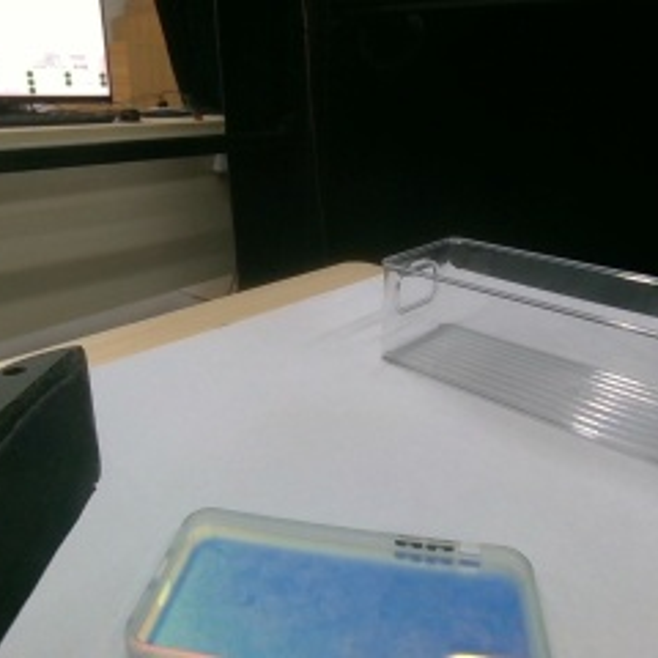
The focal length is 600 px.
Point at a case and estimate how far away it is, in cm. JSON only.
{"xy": [275, 588], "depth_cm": 23.2}
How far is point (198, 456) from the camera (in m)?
0.313
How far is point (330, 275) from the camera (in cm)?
67.8
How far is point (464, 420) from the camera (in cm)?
35.2
